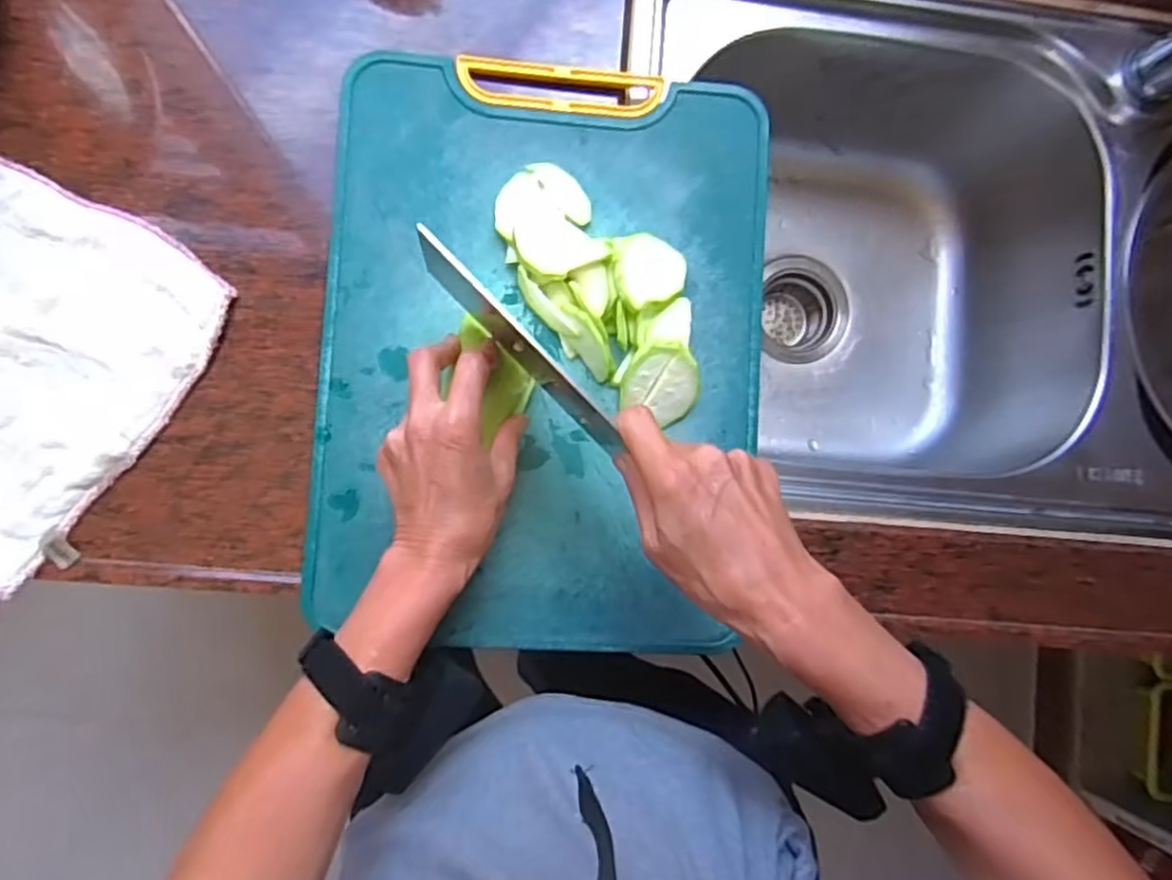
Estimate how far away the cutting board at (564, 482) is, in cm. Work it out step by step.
Opposite edges: (449, 59), (449, 644)
Actual span ≈ 40.2 cm
Span in the image = 644 − 59 = 585 px
Focal length ≈ 720 px
Distance = focal length × actual span ÷ span in the image = 720 × 40.2 ÷ 585 = 49.5 cm
